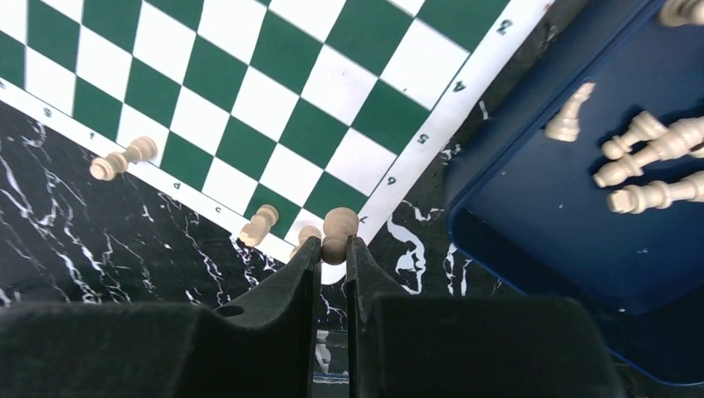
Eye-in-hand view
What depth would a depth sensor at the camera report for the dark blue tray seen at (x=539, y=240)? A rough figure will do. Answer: 242 mm
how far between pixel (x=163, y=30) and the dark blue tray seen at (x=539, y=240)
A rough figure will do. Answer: 280 mm
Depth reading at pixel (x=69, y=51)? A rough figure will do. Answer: 244 mm
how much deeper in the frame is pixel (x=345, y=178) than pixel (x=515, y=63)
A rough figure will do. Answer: 54 mm
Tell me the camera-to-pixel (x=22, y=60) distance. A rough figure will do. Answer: 254 mm
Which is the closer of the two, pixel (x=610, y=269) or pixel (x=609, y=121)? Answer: pixel (x=609, y=121)
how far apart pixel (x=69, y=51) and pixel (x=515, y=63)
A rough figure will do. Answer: 289 mm
